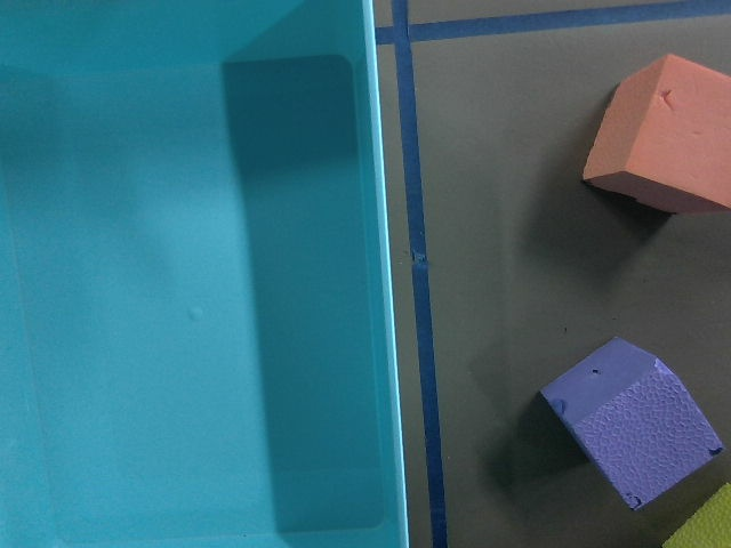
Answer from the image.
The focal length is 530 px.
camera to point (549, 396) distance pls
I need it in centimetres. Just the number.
33.0
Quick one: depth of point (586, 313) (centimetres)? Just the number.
33.6
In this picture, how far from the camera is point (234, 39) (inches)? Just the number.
11.3
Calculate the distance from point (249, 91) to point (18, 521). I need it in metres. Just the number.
0.305
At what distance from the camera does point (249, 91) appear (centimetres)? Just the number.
32.1
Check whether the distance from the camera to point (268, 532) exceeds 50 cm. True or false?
False
